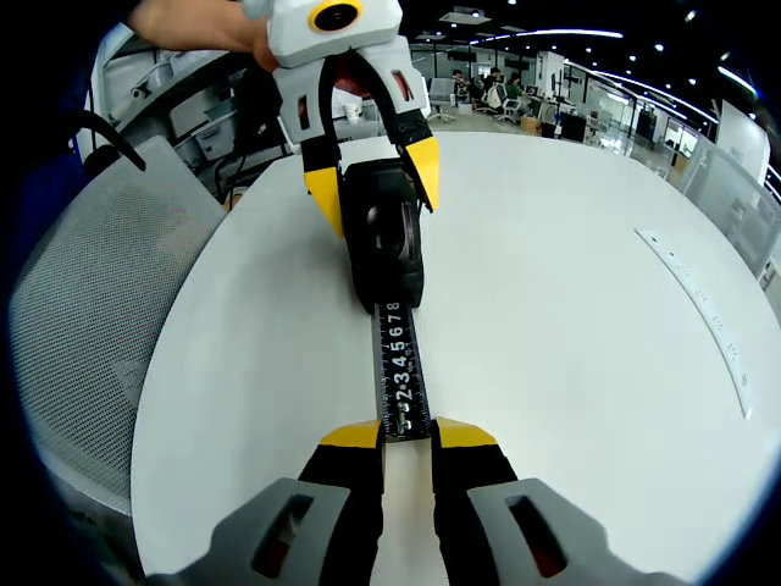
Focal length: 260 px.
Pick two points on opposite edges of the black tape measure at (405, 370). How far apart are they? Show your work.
Actual size ≈ 2.3 cm
Endpoints: (379, 375), (421, 367)
Size in the image = √((421 − 379)² + (375 − 367)²) = 43 px
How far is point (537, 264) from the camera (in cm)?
19.5
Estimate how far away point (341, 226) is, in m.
0.158
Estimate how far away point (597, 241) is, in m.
0.213
